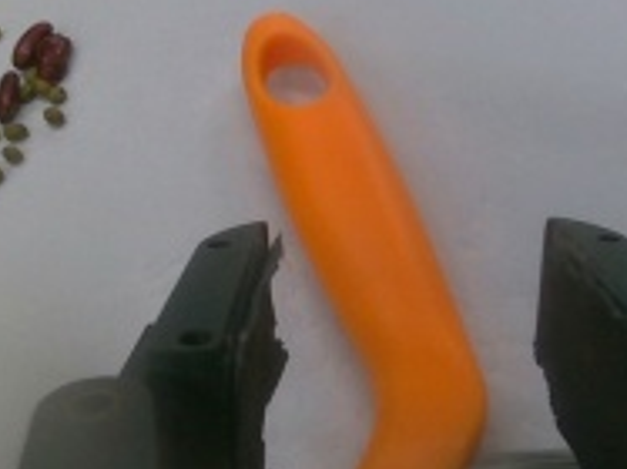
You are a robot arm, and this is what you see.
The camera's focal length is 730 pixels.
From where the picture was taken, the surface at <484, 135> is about 16.9 cm away.
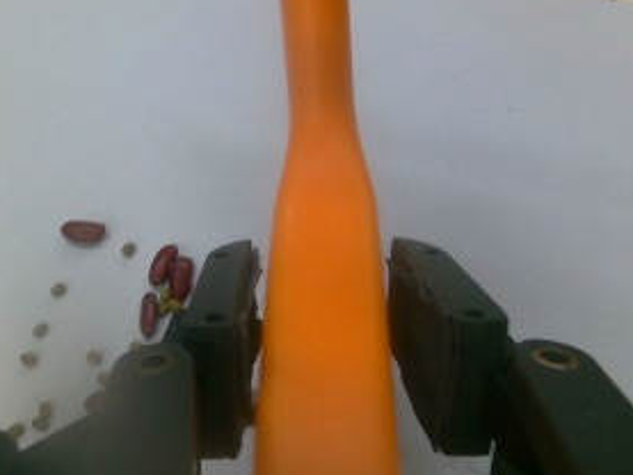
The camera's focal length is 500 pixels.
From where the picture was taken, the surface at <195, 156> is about 20.1 cm away.
